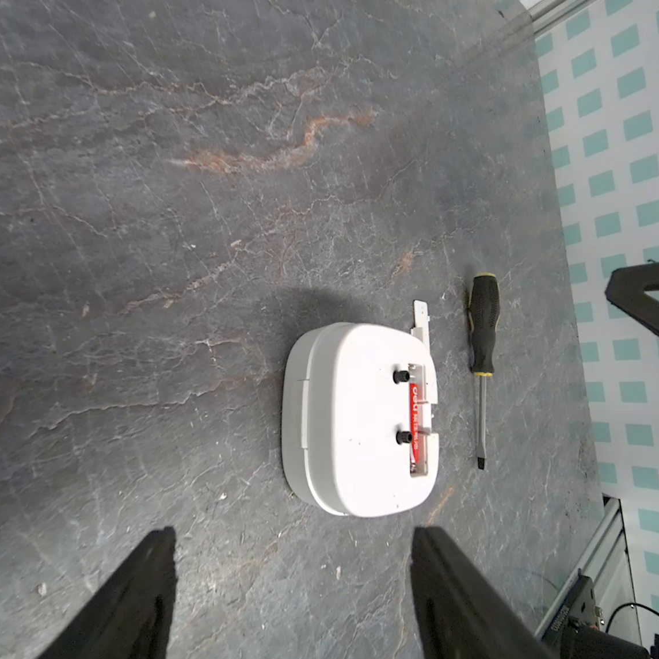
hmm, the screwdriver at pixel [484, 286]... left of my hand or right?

right

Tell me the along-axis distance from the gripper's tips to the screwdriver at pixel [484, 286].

24.9 cm

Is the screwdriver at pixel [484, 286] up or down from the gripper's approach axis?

down

